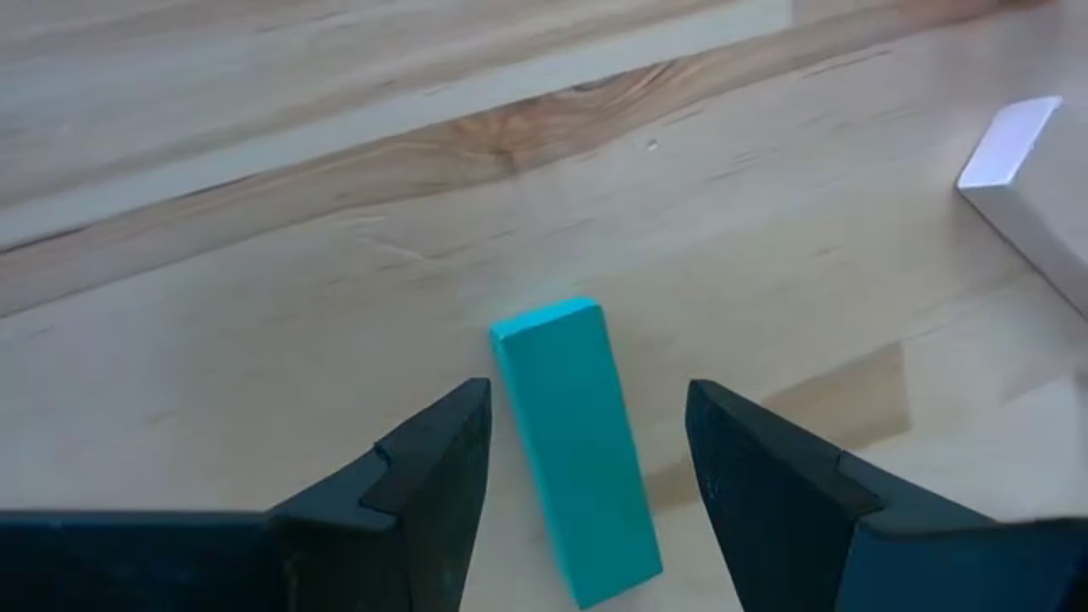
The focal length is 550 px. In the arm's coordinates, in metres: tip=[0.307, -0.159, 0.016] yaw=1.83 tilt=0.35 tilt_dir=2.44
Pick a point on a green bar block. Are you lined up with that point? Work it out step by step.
Green bar block: at (575, 446)
Spot straight below the gripper: (570, 384)
Error right in the image ≈ 0.002 m
Error up in the image ≈ -0.015 m
Image right, in the arm's axes = (cos(yaw), sin(yaw)) = (cos(1.83), sin(1.83)) = (-0.256, 0.967)
Image up, in the arm's axes = (-sin(yaw), cos(yaw)) = (-0.967, -0.256)
Move = error right * image right + error up * image up = 0.002 * (-0.256, 0.967) + (-0.015) * (-0.967, -0.256) = (0.014, 0.006) m
Goal = tip + move = (0.307, -0.159) + (0.014, 0.006) = (0.321, -0.153) m
Length of the move = sqrt(0.014^2 + 0.006^2) = 0.015 m
Lined up (within 0.02 m)? 0.015 < 0.02, so yes
